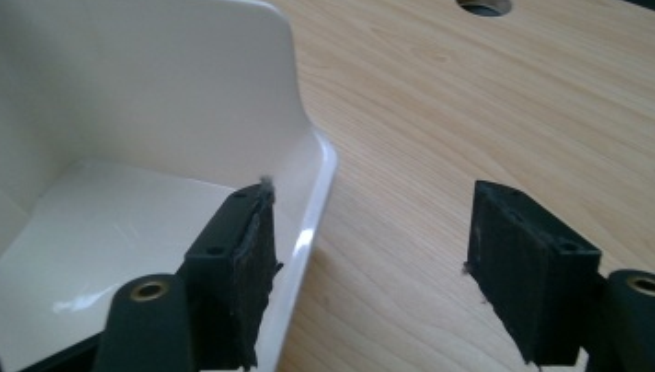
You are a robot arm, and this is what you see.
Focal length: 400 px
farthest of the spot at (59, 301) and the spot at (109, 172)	spot at (109, 172)
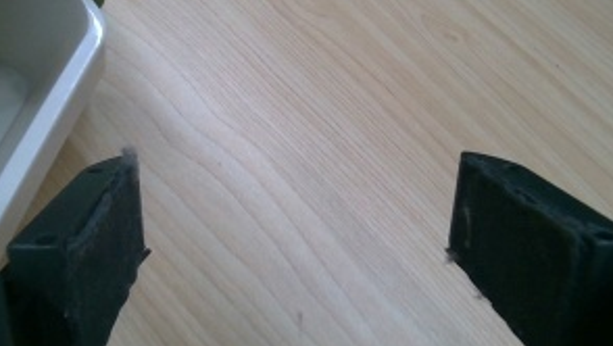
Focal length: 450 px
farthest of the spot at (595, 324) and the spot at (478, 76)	spot at (478, 76)
